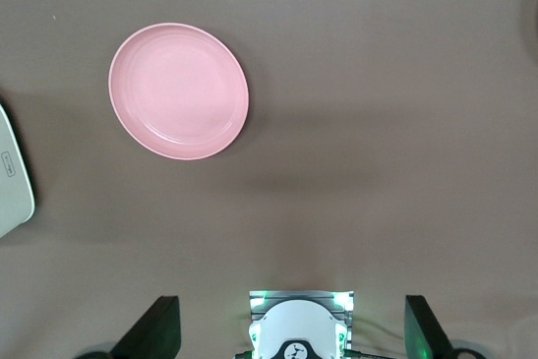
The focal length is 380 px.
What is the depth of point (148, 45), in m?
0.538
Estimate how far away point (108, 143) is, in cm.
59.3
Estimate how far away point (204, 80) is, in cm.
56.0
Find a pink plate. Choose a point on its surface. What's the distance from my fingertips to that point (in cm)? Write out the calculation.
Where the fingertips would meet: pixel (293, 303), depth ~ 16.4 cm
Pink plate: pixel (178, 86), depth ~ 56.2 cm
Forward = object depth - fingertip depth = 56.2 - 16.4 = 39.8 cm
Right of the fingertips ~ -19.6 cm
Down from the fingertips ~ -17.1 cm
Distance = sqrt(forward**2 + right**2 + down**2) = sqrt(39.8**2 + (-19.6)**2 + (-17.1)**2) = 47.5 cm
